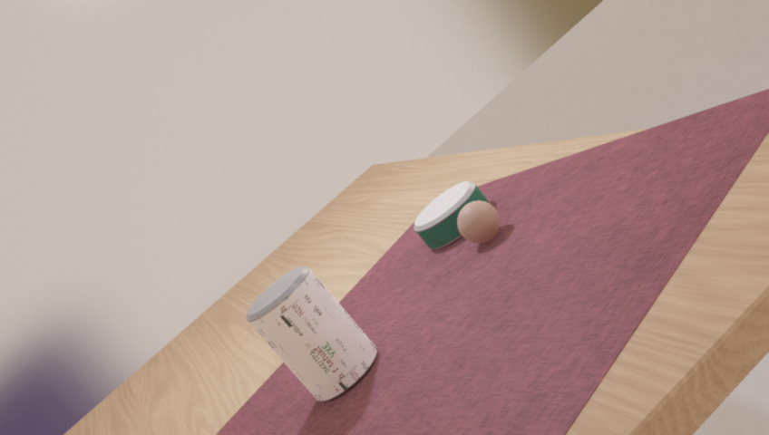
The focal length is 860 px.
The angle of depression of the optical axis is 12 degrees.
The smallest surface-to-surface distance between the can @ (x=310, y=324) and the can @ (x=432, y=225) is 0.16 m.
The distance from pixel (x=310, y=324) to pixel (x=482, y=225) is 0.20 m.
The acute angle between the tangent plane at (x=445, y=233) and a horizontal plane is 90 degrees.
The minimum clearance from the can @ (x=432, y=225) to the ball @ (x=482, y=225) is 0.04 m.
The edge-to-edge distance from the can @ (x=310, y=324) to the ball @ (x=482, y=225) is 0.14 m.
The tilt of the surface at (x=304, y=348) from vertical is 0 degrees.
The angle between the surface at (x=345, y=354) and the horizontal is 90 degrees.
